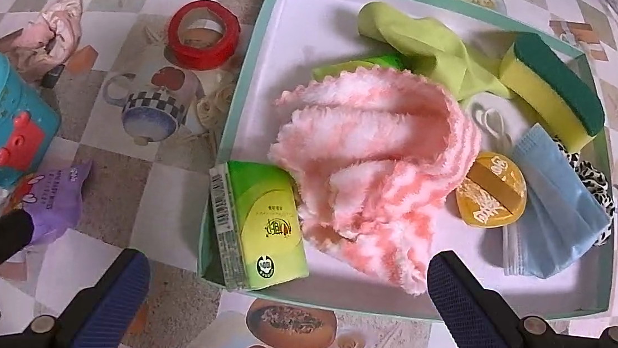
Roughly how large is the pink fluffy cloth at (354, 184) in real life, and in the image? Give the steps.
Real size ≈ 10.5 cm
Opposite edges: (328, 253), (399, 70)
Apparent size = √((399 - 328)² + (253 - 70)²) = 196 px
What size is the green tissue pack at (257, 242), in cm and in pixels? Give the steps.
Real size ≈ 6.2 cm
Opposite edges: (244, 162), (265, 288)
Apparent size = √((265 - 244)² + (288 - 162)²) = 128 px
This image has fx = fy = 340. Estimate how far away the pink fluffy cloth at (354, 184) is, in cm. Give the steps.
Depth = focal length · real size / apparent size = 340 · 10.5 / 196 = 18.2 cm
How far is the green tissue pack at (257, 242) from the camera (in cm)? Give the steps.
Depth = focal length · real size / apparent size = 340 · 6.2 / 128 = 16.5 cm
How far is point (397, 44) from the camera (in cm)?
19.3
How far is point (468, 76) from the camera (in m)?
0.206
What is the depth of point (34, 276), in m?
0.186
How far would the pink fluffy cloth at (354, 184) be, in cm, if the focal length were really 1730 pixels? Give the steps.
Depth = focal length · real size / apparent size = 1730 · 10.5 / 196 = 92.7 cm
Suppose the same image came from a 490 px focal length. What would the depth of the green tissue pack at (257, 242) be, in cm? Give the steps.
Depth = focal length · real size / apparent size = 490 · 6.2 / 128 = 23.7 cm
